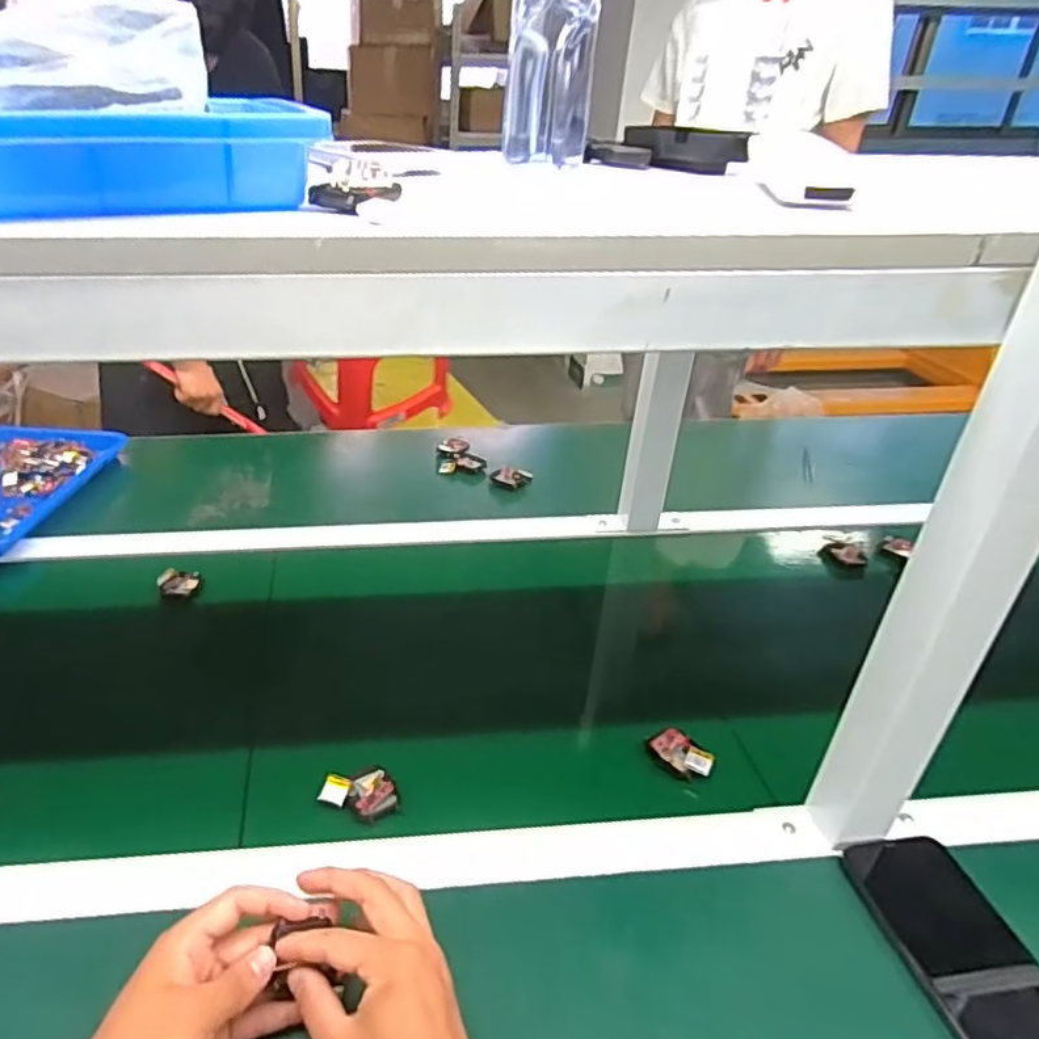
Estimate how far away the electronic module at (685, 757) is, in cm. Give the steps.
Opposite edges: (653, 736), (710, 777)
True size ≈ 5.7 cm
Size in the image = √((710 − 653)² + (777 − 736)²) = 70 px
Focal length ≈ 740 px
Depth = focal length × true size ÷ size in the image = 740 × 5.7 ÷ 70 = 60.3 cm
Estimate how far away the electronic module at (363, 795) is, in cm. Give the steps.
Opposite edges: (316, 800), (398, 788)
True size ≈ 6.3 cm
Size in the image = √((398 − 316)² + (800 − 788)²) = 83 px
Depth = focal length × true size ÷ size in the image = 740 × 6.3 ÷ 83 = 56.2 cm
